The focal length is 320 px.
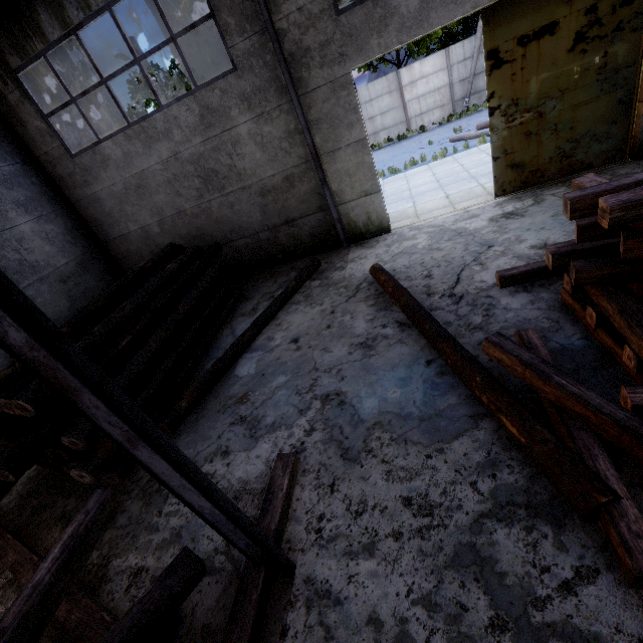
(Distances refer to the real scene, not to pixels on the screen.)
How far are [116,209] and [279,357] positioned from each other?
25.7 feet

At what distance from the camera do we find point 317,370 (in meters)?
5.45

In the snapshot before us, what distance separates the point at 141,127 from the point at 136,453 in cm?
937

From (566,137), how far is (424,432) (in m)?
8.00

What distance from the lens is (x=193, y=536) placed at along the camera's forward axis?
3834mm

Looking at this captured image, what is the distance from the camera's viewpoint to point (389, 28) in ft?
21.7

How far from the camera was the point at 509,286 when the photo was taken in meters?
5.39

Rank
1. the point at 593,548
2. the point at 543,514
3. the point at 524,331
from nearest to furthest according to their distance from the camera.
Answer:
1. the point at 593,548
2. the point at 543,514
3. the point at 524,331

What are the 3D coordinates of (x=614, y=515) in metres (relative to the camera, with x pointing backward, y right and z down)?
(-2.44, 2.22, 1.48)

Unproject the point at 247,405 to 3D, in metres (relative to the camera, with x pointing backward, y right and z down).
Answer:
(-5.38, -1.24, 1.40)

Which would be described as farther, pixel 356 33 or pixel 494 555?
pixel 356 33

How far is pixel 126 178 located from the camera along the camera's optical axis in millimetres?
9273

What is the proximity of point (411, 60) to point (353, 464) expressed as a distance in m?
94.5

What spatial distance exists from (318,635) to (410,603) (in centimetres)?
82

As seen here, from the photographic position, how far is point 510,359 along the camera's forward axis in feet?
11.6

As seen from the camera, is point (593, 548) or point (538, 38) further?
point (538, 38)

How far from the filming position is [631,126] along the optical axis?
7133 millimetres

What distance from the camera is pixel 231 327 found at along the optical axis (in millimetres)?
7957

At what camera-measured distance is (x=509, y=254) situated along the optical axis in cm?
615

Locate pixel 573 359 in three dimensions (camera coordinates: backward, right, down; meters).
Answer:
(-3.90, 3.06, 0.46)

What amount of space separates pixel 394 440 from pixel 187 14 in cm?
11123

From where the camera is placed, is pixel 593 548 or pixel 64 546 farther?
pixel 64 546

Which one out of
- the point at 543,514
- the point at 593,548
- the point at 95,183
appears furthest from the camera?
the point at 95,183
